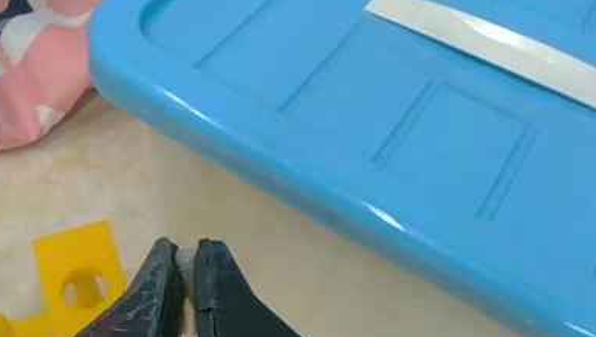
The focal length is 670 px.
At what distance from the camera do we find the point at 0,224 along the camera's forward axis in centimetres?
42.1

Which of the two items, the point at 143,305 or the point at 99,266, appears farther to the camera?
the point at 99,266

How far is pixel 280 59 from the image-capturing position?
285mm

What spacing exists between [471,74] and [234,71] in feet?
0.329

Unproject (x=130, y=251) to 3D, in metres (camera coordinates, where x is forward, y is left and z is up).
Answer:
(0.423, 0.108, -0.053)

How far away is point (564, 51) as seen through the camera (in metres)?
0.309

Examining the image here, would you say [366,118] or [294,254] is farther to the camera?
[294,254]

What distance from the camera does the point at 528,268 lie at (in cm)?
22.8

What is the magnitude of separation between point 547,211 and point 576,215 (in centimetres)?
1.1

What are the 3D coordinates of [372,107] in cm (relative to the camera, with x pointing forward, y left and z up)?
(27.2, -2.9, 2.4)

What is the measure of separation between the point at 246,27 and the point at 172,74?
0.050m

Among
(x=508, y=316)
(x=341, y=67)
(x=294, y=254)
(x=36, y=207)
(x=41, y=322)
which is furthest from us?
(x=36, y=207)

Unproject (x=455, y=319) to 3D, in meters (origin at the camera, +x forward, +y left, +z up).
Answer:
(0.269, -0.060, -0.058)

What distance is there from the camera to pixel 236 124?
251mm

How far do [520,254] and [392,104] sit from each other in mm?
79

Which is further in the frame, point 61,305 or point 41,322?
point 41,322

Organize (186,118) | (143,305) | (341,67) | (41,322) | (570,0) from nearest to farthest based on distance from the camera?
(143,305) → (186,118) → (341,67) → (570,0) → (41,322)

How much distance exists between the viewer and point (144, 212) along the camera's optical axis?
0.442m

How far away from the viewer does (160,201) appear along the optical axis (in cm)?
35.8

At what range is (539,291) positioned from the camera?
0.734ft

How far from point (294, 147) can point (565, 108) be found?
0.118 metres

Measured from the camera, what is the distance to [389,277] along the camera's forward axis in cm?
27.5

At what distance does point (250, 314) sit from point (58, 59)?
0.401 metres
